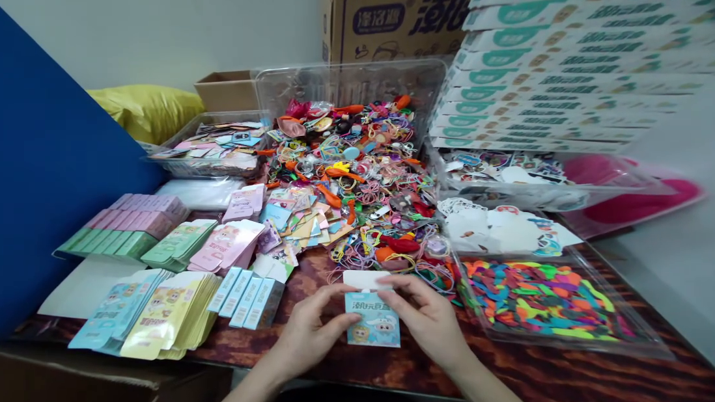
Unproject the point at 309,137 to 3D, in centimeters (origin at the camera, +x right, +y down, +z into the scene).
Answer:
(-13.7, -23.7, 56.9)

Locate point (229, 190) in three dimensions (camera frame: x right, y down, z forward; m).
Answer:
(-0.366, -0.042, 0.521)

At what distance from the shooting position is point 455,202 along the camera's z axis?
0.520m

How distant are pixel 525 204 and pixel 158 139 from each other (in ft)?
3.749

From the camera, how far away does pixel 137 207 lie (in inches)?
14.40

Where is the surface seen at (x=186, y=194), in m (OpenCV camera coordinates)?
(-0.492, -0.026, 0.489)

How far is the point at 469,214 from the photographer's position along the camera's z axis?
0.499m

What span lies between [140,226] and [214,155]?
0.341 meters

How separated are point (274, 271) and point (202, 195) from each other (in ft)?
1.203

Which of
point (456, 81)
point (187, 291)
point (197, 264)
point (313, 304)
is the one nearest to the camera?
point (313, 304)

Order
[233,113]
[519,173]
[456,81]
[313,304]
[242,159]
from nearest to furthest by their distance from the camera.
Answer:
[313,304] < [456,81] < [242,159] < [519,173] < [233,113]

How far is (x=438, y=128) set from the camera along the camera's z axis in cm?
56.2

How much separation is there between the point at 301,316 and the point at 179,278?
0.860 ft

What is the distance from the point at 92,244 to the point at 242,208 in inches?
12.31

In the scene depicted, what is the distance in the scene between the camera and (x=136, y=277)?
28.8 centimetres

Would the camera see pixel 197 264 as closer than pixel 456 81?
Yes

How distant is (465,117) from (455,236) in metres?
0.338

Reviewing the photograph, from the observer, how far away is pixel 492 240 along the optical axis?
45.8cm

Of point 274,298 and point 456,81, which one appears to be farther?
point 456,81

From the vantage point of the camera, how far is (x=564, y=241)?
19.81 inches

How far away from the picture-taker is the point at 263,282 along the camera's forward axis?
0.310 meters

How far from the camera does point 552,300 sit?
409 millimetres

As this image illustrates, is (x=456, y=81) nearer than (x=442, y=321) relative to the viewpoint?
No
